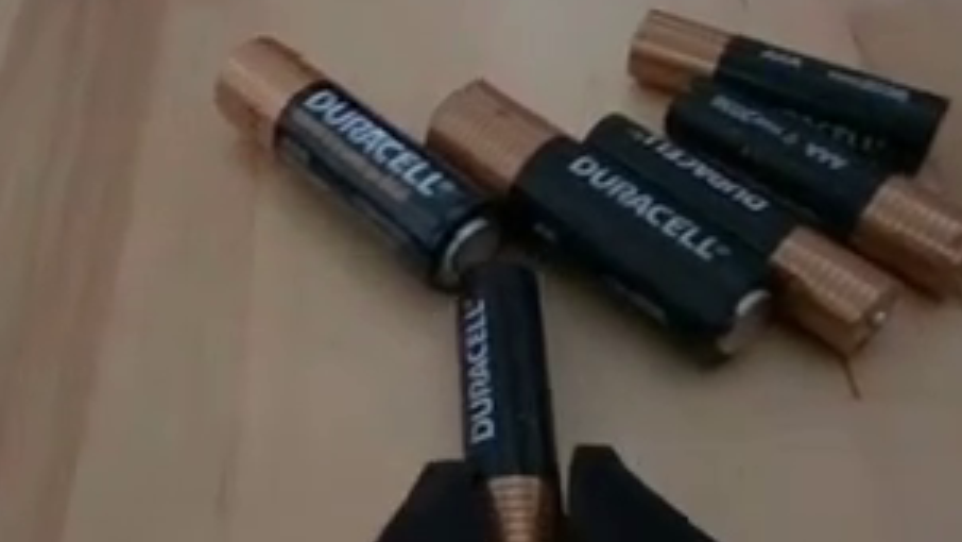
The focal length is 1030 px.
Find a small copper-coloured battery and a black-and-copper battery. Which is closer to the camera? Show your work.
Small copper-coloured battery: pixel (839, 294), depth ≈ 10.8 cm
Black-and-copper battery: pixel (288, 103), depth ≈ 12.8 cm
Comparison: 10.8 < 12.8
Closer: small copper-coloured battery
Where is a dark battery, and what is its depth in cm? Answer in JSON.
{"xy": [504, 374], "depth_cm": 10.5}
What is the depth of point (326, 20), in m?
0.15
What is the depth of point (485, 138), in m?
0.12
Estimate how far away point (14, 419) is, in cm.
11.4
